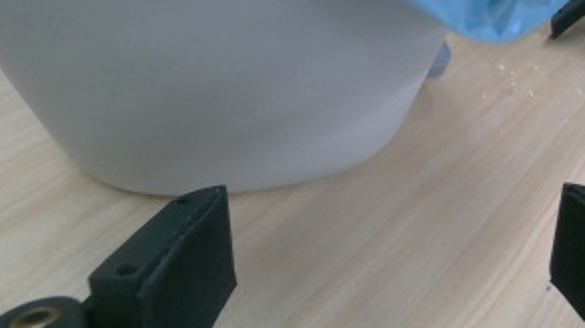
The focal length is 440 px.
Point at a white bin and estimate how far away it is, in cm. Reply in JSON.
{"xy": [227, 53], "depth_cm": 13.5}
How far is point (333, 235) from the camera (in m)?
0.22
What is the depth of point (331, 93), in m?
0.17
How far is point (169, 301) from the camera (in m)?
0.07
